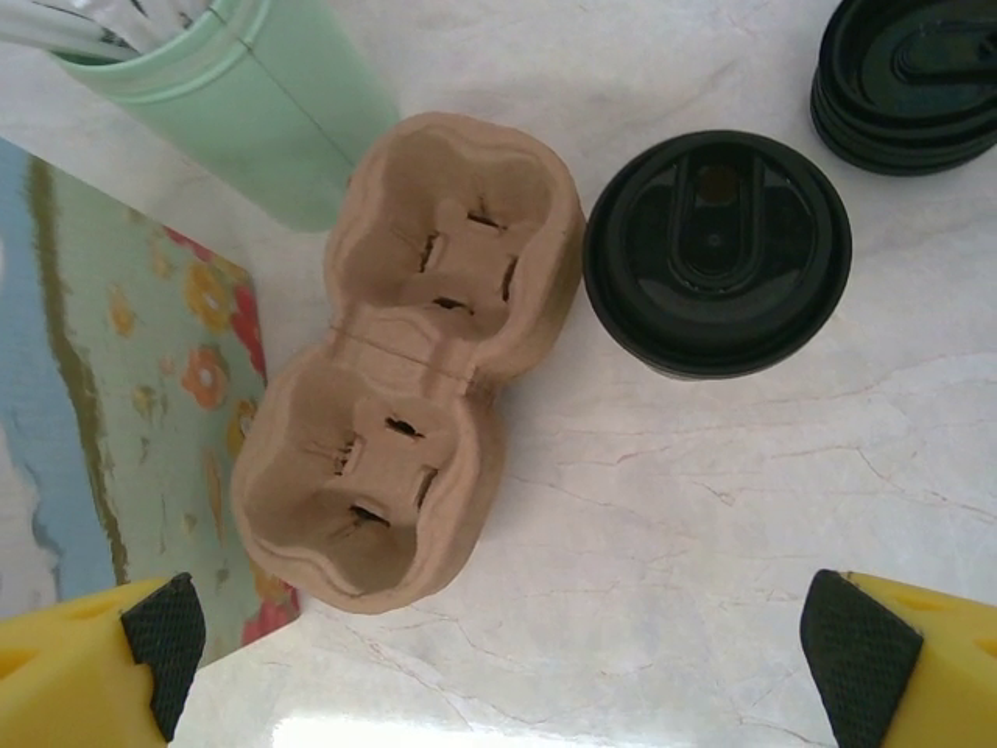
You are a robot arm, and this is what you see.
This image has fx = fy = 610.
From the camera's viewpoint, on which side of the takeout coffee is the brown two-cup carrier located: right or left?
left

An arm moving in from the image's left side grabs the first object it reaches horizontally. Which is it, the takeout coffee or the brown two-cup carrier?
the brown two-cup carrier

